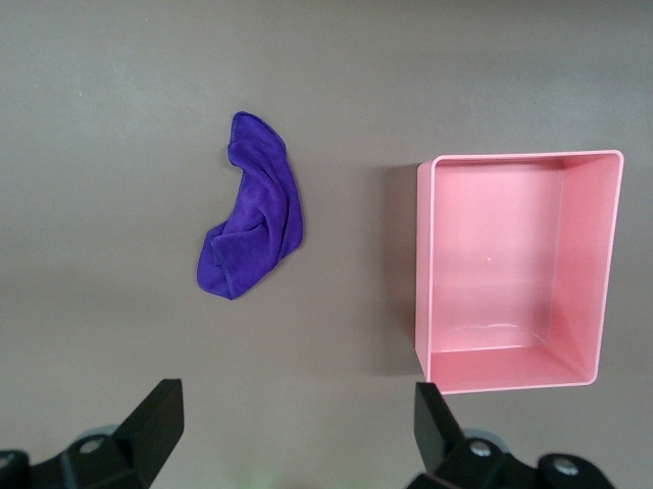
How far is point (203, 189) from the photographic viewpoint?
56.6 centimetres

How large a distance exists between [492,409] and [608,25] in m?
0.60

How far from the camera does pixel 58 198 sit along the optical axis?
21.99 inches

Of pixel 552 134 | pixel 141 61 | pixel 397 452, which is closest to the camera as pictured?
pixel 141 61

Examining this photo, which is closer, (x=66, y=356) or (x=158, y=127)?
(x=158, y=127)

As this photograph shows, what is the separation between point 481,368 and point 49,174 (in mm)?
682

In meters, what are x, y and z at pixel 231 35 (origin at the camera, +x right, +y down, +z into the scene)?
(-0.131, -0.282, 0.523)

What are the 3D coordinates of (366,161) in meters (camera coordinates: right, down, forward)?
(0.054, -0.122, 0.567)

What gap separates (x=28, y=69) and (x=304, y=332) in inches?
20.77

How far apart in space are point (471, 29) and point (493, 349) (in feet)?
1.57

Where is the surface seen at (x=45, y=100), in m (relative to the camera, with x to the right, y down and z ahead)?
(-0.384, -0.198, 0.530)

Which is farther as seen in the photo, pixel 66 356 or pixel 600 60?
pixel 66 356

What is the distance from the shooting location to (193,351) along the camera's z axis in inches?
24.35

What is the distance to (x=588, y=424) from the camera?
0.68m

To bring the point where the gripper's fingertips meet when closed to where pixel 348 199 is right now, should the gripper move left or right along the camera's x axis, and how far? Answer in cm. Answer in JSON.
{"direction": "right", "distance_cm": 3.9}

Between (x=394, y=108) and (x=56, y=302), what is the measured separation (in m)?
0.58

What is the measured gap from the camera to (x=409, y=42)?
21.02 inches

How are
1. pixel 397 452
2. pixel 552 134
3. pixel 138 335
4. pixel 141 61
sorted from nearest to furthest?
pixel 141 61, pixel 552 134, pixel 138 335, pixel 397 452

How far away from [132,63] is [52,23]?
0.11 meters

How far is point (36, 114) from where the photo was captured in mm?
533

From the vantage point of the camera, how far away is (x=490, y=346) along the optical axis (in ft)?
2.08

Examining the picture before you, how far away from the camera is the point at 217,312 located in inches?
23.87

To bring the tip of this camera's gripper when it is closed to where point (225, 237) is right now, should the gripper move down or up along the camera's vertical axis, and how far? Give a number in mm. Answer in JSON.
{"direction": "up", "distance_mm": 71}

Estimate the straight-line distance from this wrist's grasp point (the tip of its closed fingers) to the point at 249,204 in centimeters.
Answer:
41.1

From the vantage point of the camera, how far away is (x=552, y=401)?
2.181ft

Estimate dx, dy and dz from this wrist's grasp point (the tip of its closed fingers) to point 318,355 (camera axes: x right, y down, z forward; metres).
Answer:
(-0.005, 0.114, 0.465)
